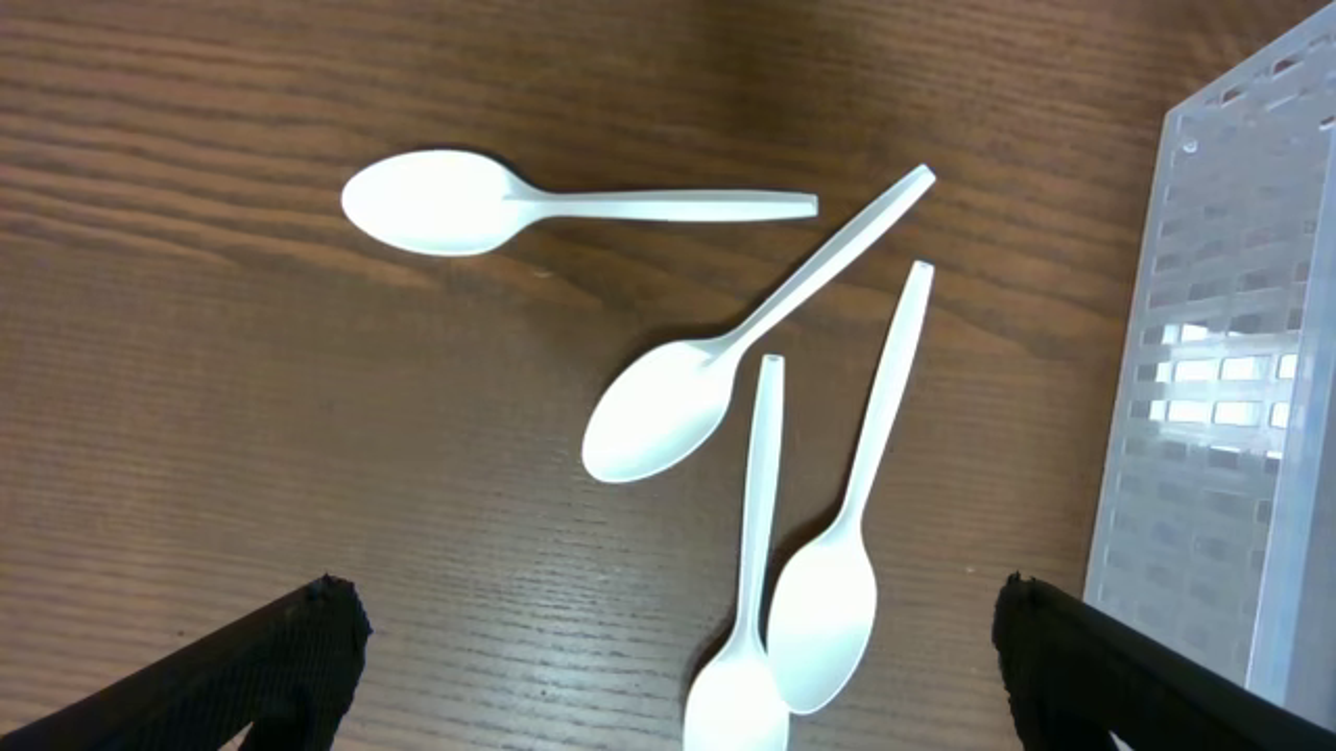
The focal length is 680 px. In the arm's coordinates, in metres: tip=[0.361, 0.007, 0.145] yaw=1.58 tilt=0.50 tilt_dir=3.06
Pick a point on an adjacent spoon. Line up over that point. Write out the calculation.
Adjacent spoon: at (823, 608)
Spot straight below the gripper: (649, 487)
Offset right in the picture ≈ 0.064 m
Offset up in the picture ≈ -0.043 m
Picture right, in the arm's axes = (cos(yaw), sin(yaw)) = (cos(1.58), sin(1.58)) = (-0.009, 1.000)
Picture up, in the arm's axes = (-sin(yaw), cos(yaw)) = (-1.000, -0.009)
Move = offset right × picture right + offset up × picture up = 0.064 × (-0.009, 1.000) + (-0.043) × (-1.000, -0.009) = (0.042, 0.064) m
New position = tip + move = (0.361, 0.007) + (0.042, 0.064) = (0.403, 0.071) m
Distance to move = √(0.042² + 0.064²) = 0.077 m
Already lined up (within 0.02 m)? 0.077 ≥ 0.02, so no
